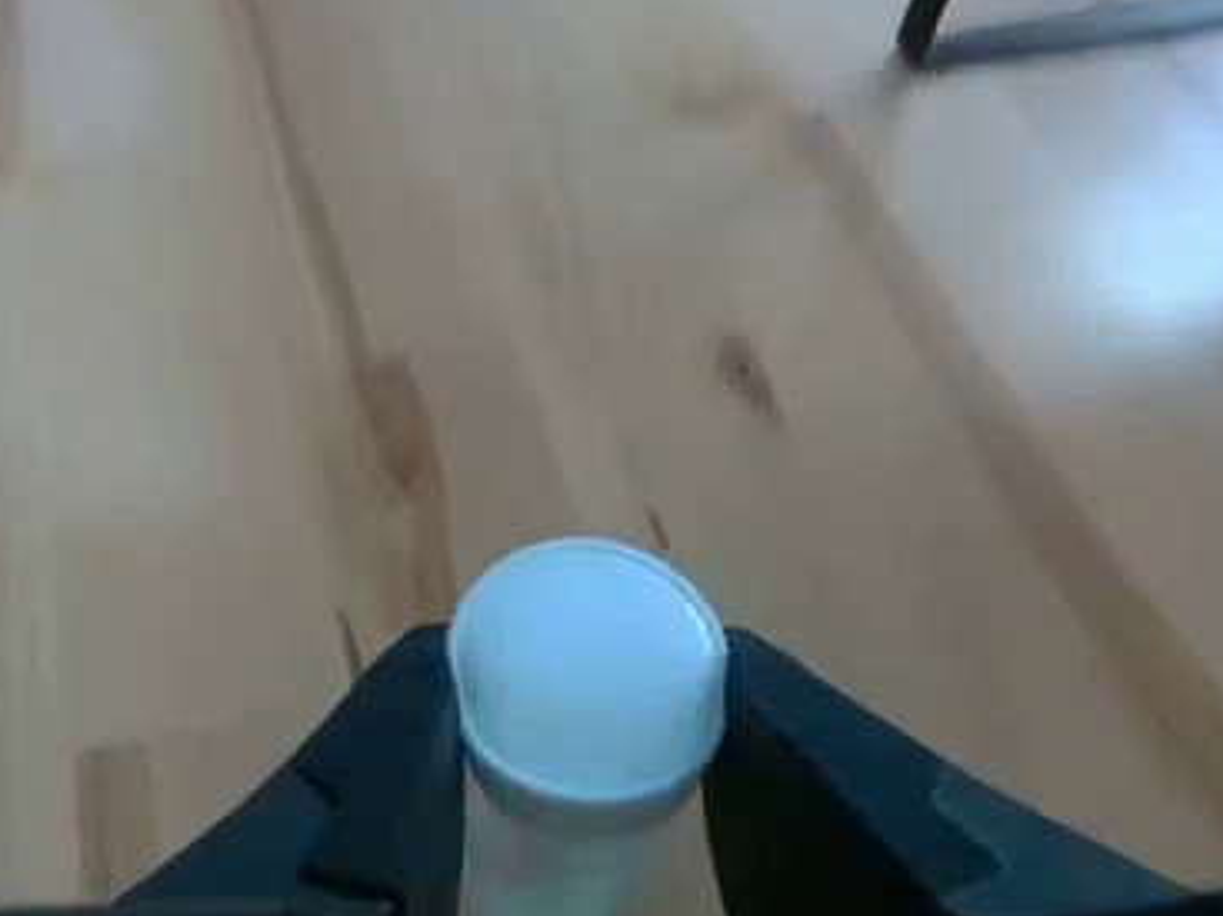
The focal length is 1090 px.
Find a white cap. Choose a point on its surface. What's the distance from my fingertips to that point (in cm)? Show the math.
Where the fingertips would meet: at (608, 689), depth ≈ 10.9 cm
White cap: at (588, 631), depth ≈ 9.9 cm
Ahead = object depth - fingertip depth = 9.9 - 10.9 = -1.0 cm
Right of the fingertips ≈ -0.3 cm
Down from the fingertips ≈ -0.7 cm
Distance = sqrt(ahead^2 + right^2 + down^2) = sqrt((-1.0)^2 + (-0.3)^2 + (-0.7)^2) = 1.3 cm
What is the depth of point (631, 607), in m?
0.101
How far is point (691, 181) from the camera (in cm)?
23.3
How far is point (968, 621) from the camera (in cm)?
18.0
